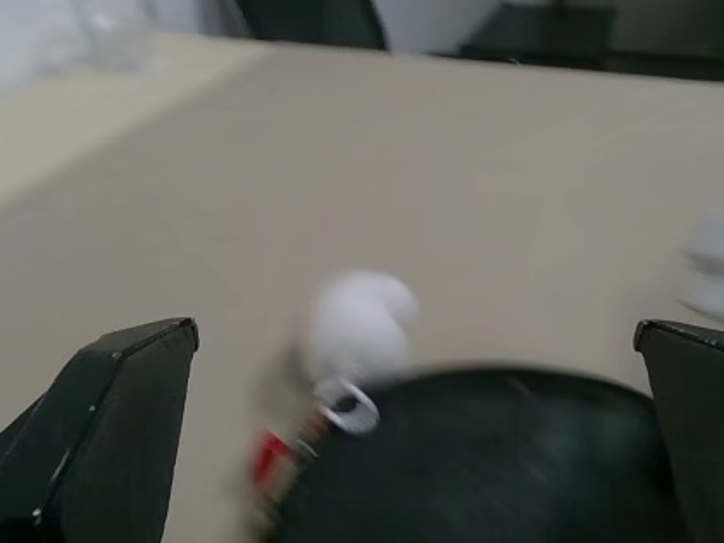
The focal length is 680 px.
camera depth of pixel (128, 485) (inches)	2.9
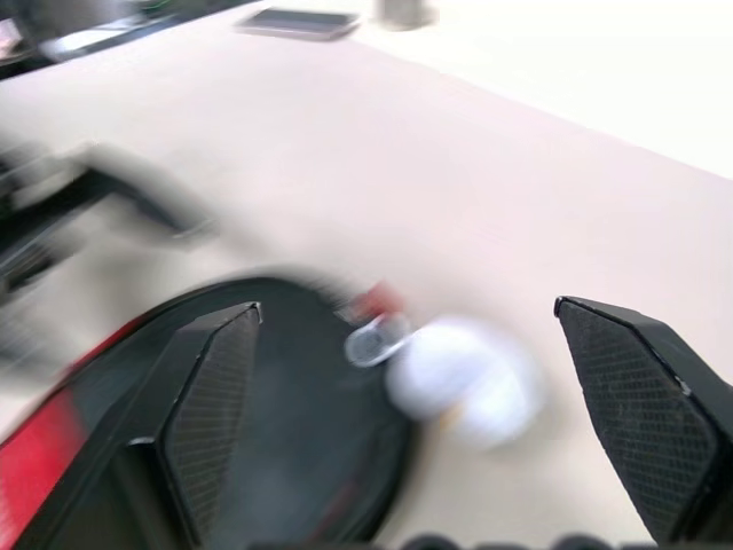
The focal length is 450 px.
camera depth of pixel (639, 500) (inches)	2.9
